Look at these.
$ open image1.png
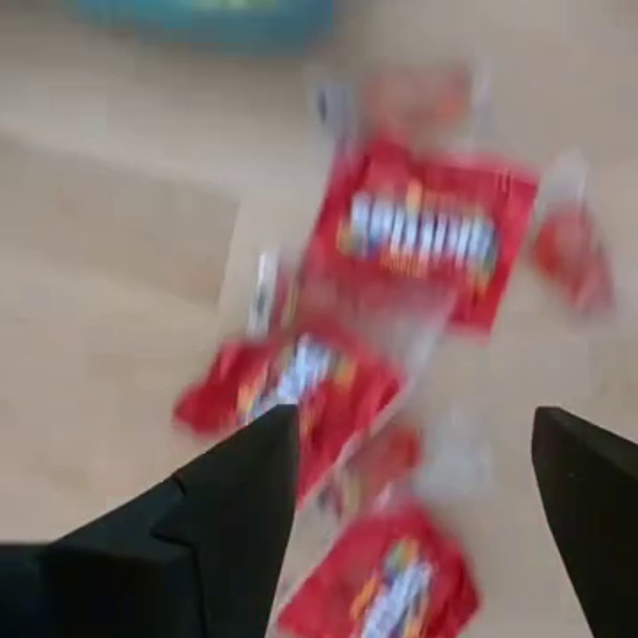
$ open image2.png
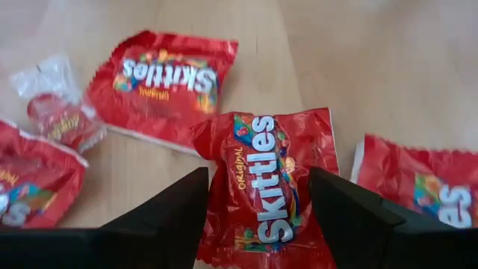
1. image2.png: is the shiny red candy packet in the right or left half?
left
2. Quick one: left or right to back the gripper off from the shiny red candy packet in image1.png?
left
